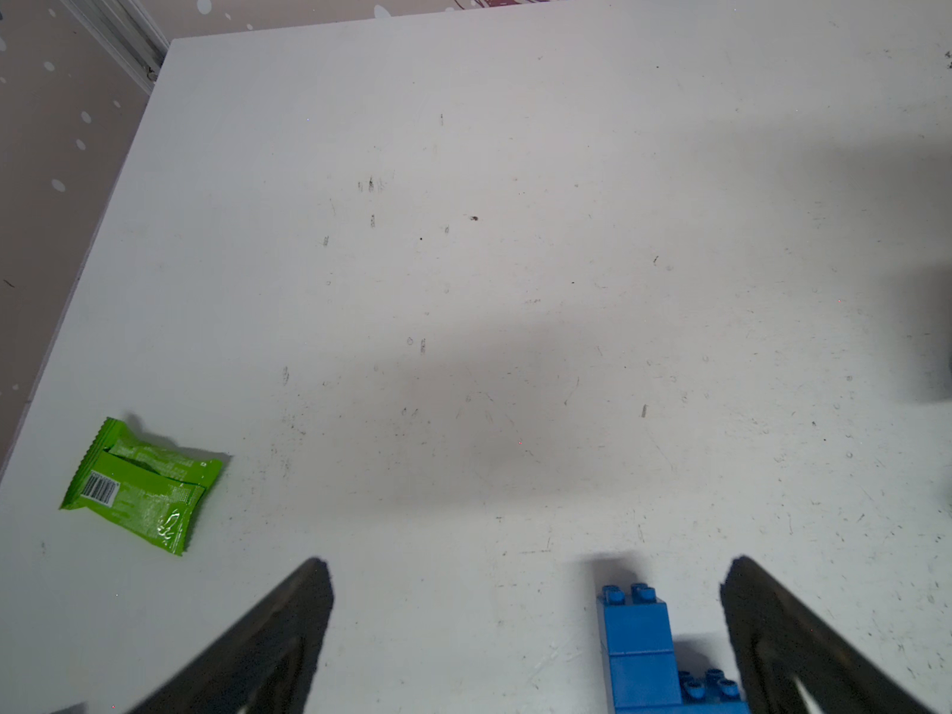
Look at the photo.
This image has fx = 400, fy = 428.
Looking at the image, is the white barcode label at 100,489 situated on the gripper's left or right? left
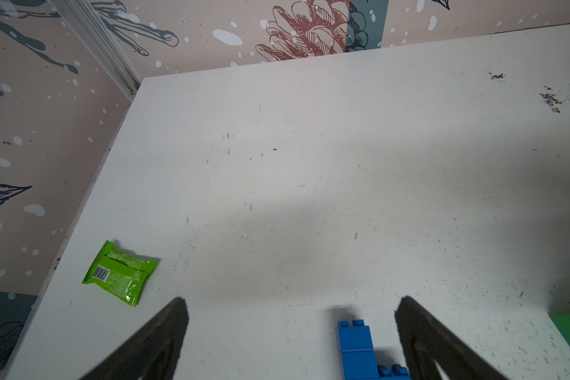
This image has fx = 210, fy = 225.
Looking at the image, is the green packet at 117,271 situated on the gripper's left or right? left
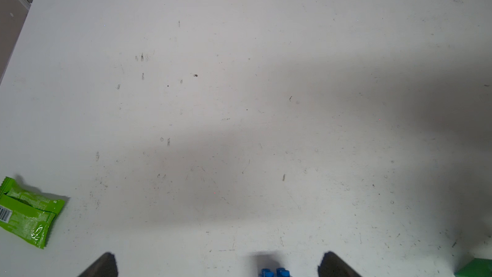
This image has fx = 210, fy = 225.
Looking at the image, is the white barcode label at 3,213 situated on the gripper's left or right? left
